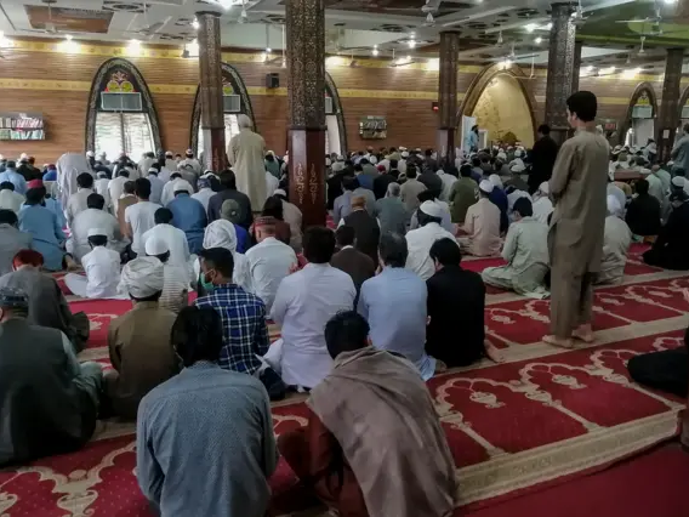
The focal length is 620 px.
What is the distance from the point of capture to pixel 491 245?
253 inches

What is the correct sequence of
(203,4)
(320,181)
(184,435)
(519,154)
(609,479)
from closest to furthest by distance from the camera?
1. (184,435)
2. (609,479)
3. (320,181)
4. (203,4)
5. (519,154)

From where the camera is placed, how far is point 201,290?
12.7 ft

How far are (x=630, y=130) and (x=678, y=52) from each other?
5.82m

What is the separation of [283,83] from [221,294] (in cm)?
1270

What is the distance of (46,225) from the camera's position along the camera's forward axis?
5.56m

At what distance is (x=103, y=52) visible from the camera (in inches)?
507

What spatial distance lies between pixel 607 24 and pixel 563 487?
12.1 metres

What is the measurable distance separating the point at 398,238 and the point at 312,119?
3.23m

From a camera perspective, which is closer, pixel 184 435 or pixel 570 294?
pixel 184 435

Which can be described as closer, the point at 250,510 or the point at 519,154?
the point at 250,510

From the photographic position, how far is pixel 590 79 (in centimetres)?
1941

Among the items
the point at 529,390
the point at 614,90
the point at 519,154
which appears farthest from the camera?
the point at 614,90

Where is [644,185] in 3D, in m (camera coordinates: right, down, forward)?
(3.07, -0.75, 6.35)

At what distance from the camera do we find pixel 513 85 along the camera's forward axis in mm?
18246

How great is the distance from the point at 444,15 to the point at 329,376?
9.95m

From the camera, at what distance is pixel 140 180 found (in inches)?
222

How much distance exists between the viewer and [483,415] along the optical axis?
9.78 feet

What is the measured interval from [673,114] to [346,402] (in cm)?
1635

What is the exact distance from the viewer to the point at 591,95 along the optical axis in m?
3.51

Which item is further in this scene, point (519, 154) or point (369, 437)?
point (519, 154)

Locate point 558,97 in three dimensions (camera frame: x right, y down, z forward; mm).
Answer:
(3295, -2474, 9557)

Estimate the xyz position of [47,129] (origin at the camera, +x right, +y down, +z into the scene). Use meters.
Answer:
(-5.99, -2.61, 12.69)
